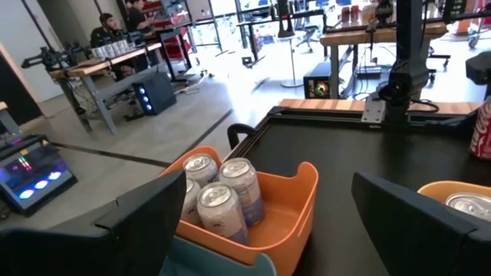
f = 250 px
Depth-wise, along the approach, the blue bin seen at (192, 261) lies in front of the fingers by 9 in.
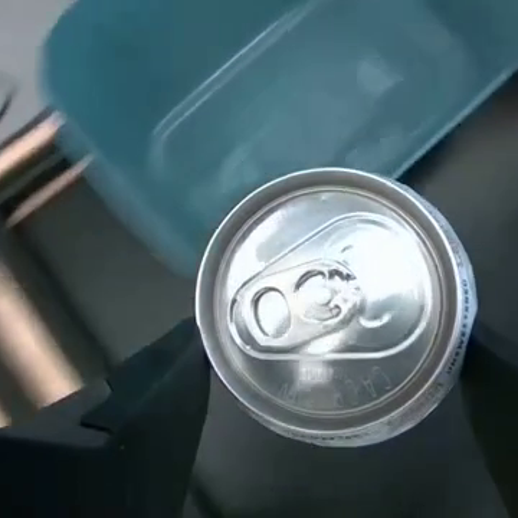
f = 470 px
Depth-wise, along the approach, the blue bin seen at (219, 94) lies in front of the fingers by 11 in.
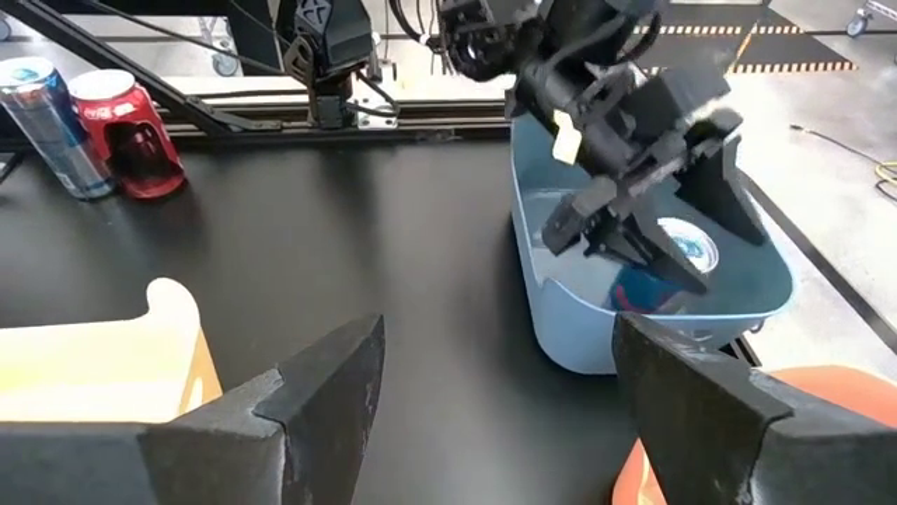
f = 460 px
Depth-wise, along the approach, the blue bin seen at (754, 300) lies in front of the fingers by 9 in.
